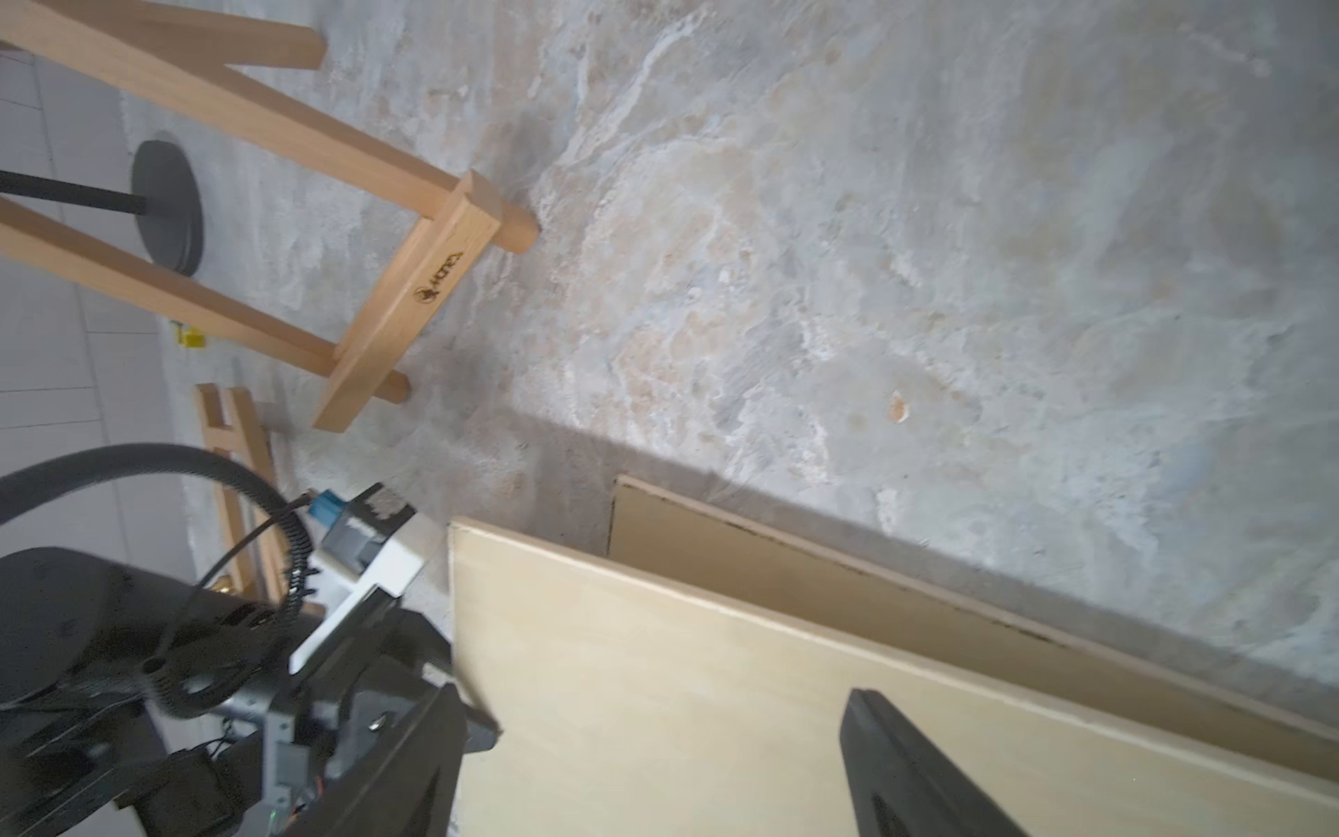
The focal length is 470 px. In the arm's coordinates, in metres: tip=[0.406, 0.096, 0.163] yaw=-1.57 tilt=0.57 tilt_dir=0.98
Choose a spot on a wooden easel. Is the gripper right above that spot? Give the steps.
Wooden easel: at (160, 50)
Where the gripper would land: (801, 508)
Gap right in the picture ≈ -0.210 m
Gap up in the picture ≈ 0.169 m
Picture right, in the arm's axes = (cos(yaw), sin(yaw)) = (cos(-1.57), sin(-1.57)) = (0.001, -1.000)
Picture up, in the arm's axes = (-sin(yaw), cos(yaw)) = (1.000, 0.001)
Move = gap right * picture right + gap up * picture up = -0.210 * (0.001, -1.000) + 0.169 * (1.000, 0.001) = (0.169, 0.210) m
Target = tip + move = (0.406, 0.096) + (0.169, 0.210) = (0.575, 0.306) m
Distance to move = sqrt(0.169^2 + 0.210^2) = 0.270 m
Lined up (within 0.02 m)? 0.270 >= 0.02, so no
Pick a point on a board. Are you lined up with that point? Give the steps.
Board: at (662, 695)
Where the gripper would land: (801, 508)
Gap right in the picture ≈ -0.054 m
Gap up in the picture ≈ -0.087 m
Picture right, in the arm's axes = (cos(yaw), sin(yaw)) = (cos(-1.57), sin(-1.57)) = (0.001, -1.000)
Picture up, in the arm's axes = (-sin(yaw), cos(yaw)) = (1.000, 0.001)
Move = gap right * picture right + gap up * picture up = -0.054 * (0.001, -1.000) + (-0.087) * (1.000, 0.001) = (-0.087, 0.054) m
Target = tip + move = (0.406, 0.096) + (-0.087, 0.054) = (0.319, 0.150) m
Distance to move = sqrt((-0.087)^2 + 0.054^2) = 0.102 m
Lined up (within 0.02 m)? 0.102 >= 0.02, so no
